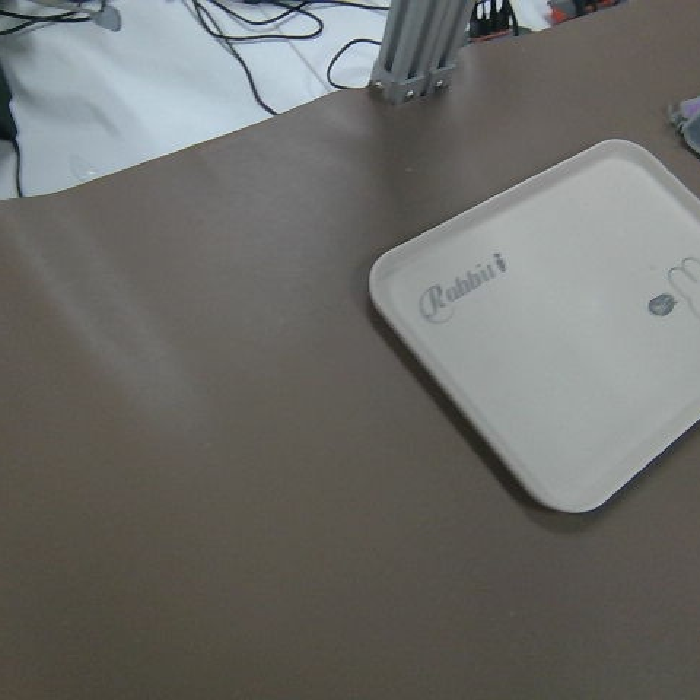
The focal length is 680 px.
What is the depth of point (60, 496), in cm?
37.7
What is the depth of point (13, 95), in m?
0.624
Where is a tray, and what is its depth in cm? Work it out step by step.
Location: (585, 309)
Edge pixels: (493, 198), (690, 426)
Apparent span = √((690 - 493)² + (426 - 198)²) = 301 px
True span ≈ 22.3 cm
Distance from the camera = focal length × true span / apparent span = 680 × 22.3 / 301 = 50.4 cm
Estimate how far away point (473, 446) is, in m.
0.442
